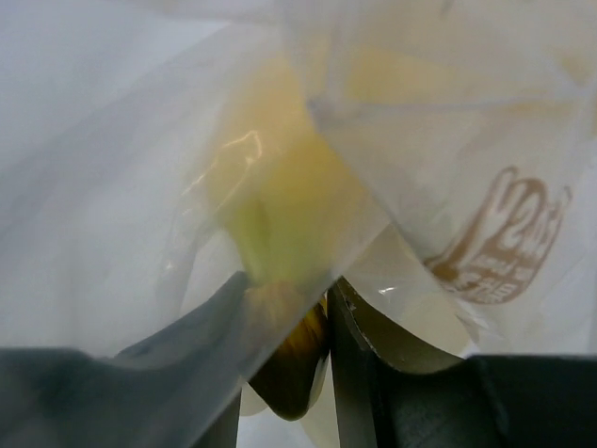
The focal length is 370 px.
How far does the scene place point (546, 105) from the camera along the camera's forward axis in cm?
17.9

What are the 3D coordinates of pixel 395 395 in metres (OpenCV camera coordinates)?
(0.013, 0.023, 0.050)

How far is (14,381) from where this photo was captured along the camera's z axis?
3.2cm

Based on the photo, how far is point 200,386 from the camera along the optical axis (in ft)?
0.215

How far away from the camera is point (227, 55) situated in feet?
0.709

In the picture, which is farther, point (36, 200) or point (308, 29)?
point (36, 200)

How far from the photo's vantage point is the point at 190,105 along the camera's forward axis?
218 millimetres

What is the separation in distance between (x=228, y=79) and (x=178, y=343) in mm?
175

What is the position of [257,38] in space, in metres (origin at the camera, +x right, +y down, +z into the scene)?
(-0.024, -0.108, 0.213)

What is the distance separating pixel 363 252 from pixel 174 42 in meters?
0.176

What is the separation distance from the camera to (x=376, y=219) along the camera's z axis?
17.9 cm

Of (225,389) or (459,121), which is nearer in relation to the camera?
(225,389)

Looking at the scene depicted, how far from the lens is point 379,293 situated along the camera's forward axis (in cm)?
17.2

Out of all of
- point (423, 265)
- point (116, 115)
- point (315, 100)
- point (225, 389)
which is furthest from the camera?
point (116, 115)

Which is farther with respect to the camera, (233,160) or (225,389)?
(233,160)

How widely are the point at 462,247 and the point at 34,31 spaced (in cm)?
31.1

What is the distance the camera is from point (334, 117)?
0.192 meters

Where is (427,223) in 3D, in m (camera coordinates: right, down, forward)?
(0.062, 0.000, 0.178)

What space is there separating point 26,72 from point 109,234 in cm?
14.0

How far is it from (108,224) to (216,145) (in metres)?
0.079

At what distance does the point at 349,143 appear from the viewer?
0.620 feet

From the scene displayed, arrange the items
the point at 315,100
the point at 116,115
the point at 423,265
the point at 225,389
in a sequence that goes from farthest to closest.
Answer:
the point at 116,115 → the point at 315,100 → the point at 423,265 → the point at 225,389
